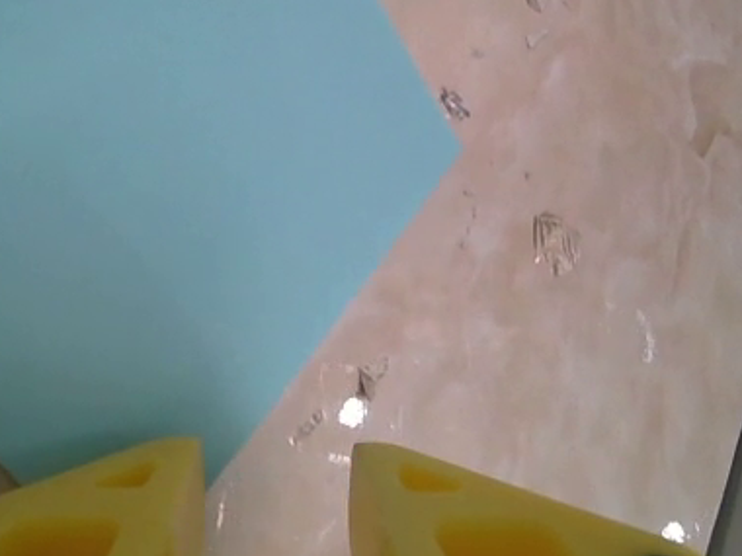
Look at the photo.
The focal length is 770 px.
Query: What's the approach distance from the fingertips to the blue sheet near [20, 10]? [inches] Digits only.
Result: 1.0
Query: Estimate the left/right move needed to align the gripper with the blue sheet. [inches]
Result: left by 1.3
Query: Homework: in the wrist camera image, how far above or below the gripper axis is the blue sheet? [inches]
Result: up by 2.0
